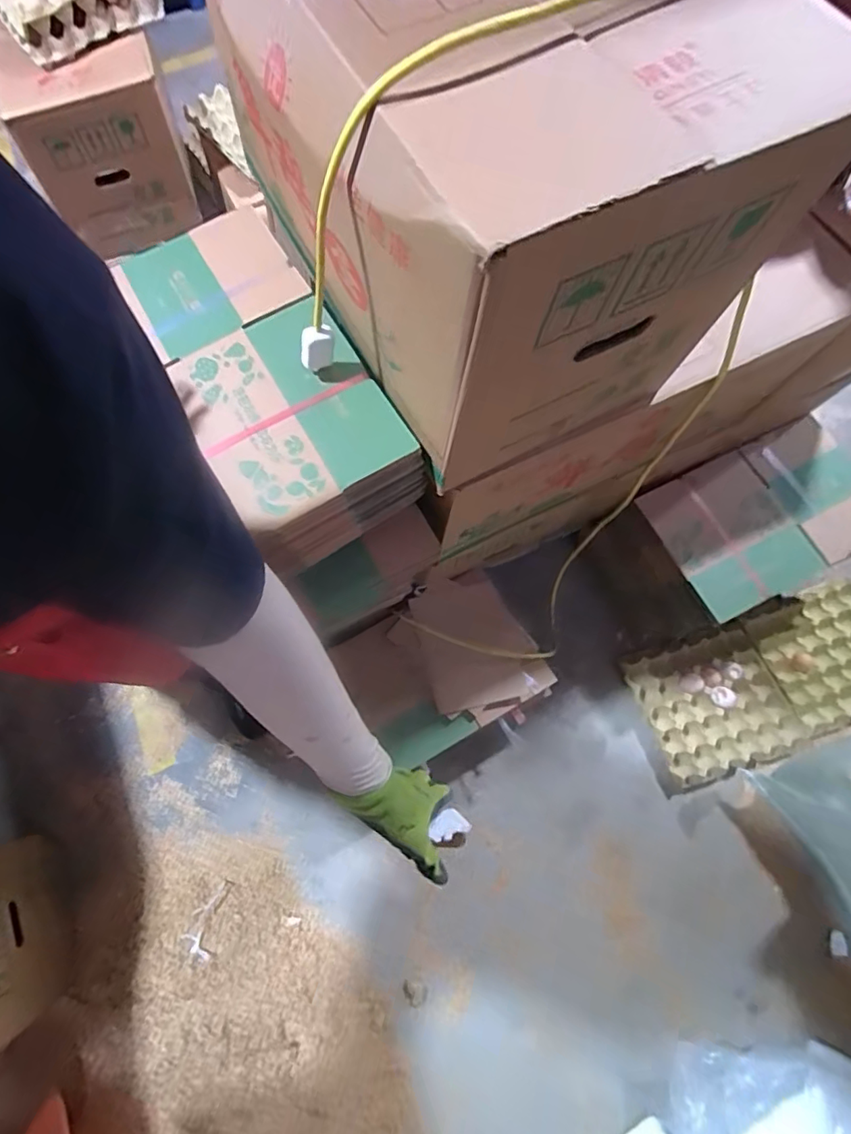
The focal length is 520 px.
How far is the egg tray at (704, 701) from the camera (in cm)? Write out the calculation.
Endpoints: (654, 757), (789, 703)
Physical size ≈ 33.0 cm
Apparent size = √((789 - 654)² + (757 - 703)²) = 145 px
Depth = focal length · physical size / apparent size = 520 · 33.0 / 145 = 118.3 cm
